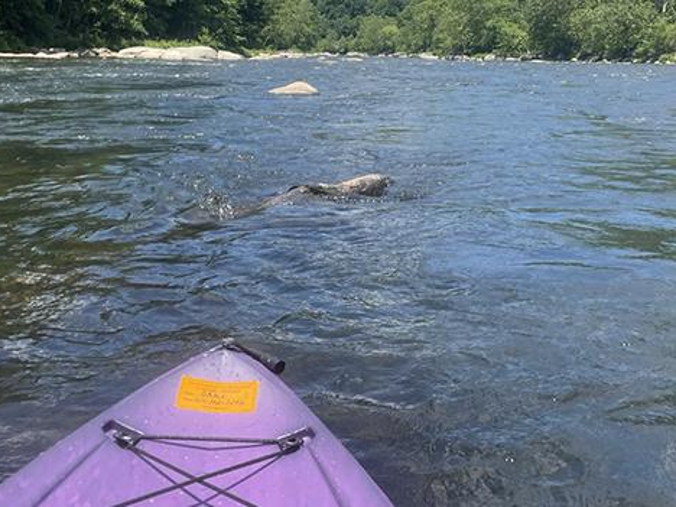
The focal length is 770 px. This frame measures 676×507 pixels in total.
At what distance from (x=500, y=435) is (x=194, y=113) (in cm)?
1300

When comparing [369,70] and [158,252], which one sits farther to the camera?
[369,70]

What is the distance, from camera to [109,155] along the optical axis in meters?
10.3

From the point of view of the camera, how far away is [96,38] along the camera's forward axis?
4213 cm

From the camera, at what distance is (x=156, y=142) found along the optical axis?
1167 centimetres

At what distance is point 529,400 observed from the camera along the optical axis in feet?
12.3

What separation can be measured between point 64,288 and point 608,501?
12.1 ft

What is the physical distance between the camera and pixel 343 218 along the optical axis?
7.25 metres

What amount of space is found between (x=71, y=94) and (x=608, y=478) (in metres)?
16.7

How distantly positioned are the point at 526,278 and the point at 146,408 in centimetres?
334

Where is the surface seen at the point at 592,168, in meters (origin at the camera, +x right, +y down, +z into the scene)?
(3.30, -1.10, 9.86)

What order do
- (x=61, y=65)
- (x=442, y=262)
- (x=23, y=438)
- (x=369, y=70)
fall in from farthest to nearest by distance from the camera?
(x=369, y=70), (x=61, y=65), (x=442, y=262), (x=23, y=438)

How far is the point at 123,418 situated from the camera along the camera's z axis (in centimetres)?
281

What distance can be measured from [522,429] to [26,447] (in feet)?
7.08

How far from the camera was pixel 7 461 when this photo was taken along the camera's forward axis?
10.3ft

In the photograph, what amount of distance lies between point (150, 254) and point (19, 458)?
2952mm

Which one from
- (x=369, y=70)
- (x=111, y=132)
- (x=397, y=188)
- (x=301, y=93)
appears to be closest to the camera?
(x=397, y=188)

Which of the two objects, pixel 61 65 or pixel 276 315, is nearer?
pixel 276 315

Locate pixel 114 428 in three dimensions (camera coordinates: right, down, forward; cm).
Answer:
(-78, 61, 273)

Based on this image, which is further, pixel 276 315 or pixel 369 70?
pixel 369 70

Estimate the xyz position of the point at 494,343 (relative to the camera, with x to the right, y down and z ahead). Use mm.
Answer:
(902, 515, 4399)

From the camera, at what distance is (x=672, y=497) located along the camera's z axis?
3.00 m

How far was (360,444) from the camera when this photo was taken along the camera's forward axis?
3.33 metres
